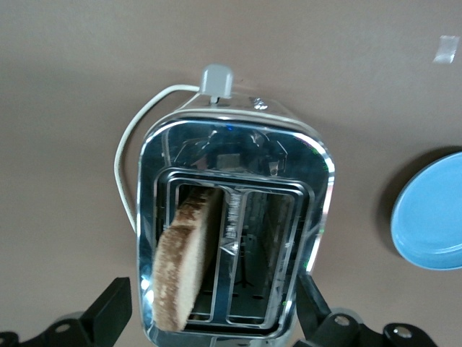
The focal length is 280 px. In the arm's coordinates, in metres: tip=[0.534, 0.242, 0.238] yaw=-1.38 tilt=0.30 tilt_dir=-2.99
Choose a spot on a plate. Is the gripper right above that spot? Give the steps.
Plate: pixel (427, 211)
Going straight down, the gripper lands at: (221, 224)
Gap right in the image ≈ 0.300 m
Gap up in the image ≈ -0.092 m (measured in the arm's xy plane; from this camera angle, the point appears above the landing spot)
Image right, in the arm's axes = (cos(yaw), sin(yaw)) = (cos(-1.38), sin(-1.38)) = (0.190, -0.982)
Image up, in the arm's axes = (-sin(yaw), cos(yaw)) = (0.982, 0.190)
Move = gap right × image right + gap up × image up = 0.300 × (0.190, -0.982) + (-0.092) × (0.982, 0.190) = (-0.033, -0.312) m
Goal = tip + move = (0.534, 0.242) + (-0.033, -0.312) = (0.501, -0.070) m
Distance to move = √((-0.033)² + (-0.312)²) = 0.314 m
Lined up (within 0.02 m)? 0.314 ≥ 0.02, so no
